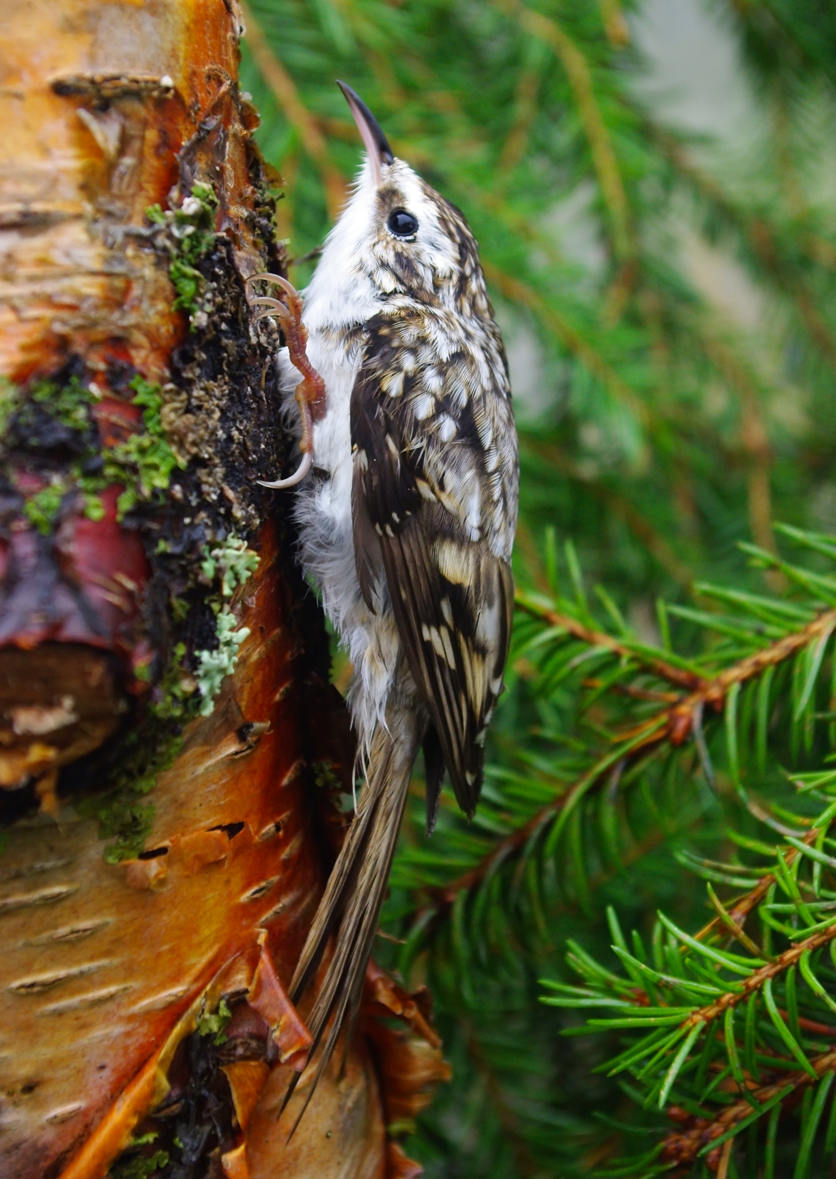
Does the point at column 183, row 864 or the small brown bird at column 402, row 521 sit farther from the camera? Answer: the small brown bird at column 402, row 521
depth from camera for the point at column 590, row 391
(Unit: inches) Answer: 8in
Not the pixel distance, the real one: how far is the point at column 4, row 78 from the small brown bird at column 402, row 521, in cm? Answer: 6cm
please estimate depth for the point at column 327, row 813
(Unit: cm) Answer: 13cm
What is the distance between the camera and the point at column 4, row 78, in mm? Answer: 106mm
